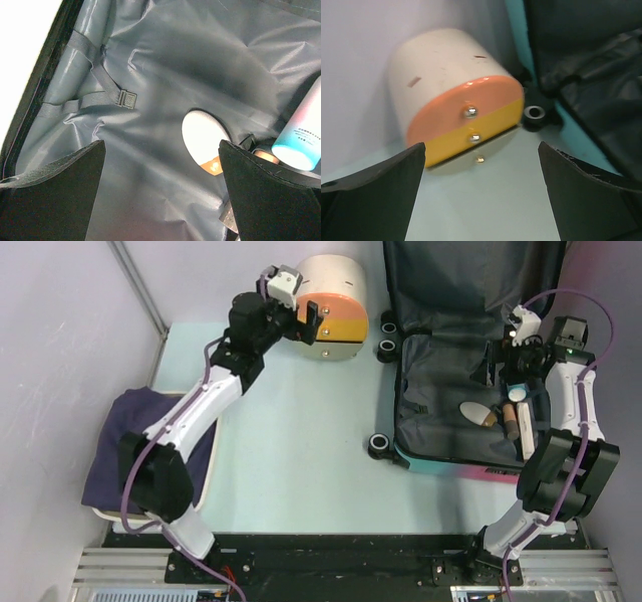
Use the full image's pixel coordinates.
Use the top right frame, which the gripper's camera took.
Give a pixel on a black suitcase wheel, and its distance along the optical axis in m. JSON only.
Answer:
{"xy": [534, 113], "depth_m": 0.497}

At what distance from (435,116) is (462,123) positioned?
0.054 meters

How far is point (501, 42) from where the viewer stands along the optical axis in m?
0.481

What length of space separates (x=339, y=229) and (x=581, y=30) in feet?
1.593

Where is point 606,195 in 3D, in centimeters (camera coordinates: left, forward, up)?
(-4.4, 6.9, -2.6)

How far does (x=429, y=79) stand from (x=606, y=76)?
45.5 centimetres

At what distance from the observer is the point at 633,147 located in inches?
18.21

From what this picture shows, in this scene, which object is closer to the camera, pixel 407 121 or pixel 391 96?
pixel 407 121

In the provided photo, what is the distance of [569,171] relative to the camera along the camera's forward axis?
99 mm

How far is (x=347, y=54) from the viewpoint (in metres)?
0.326

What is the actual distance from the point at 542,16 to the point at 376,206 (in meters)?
0.400

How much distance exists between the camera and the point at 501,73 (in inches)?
12.18

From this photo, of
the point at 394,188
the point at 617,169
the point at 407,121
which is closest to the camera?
the point at 394,188

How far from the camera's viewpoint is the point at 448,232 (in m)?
0.393

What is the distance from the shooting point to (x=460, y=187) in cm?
44.3

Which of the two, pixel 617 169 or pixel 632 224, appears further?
pixel 617 169

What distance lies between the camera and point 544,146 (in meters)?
0.140

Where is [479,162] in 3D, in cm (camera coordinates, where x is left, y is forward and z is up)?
(0.7, 41.7, -8.5)
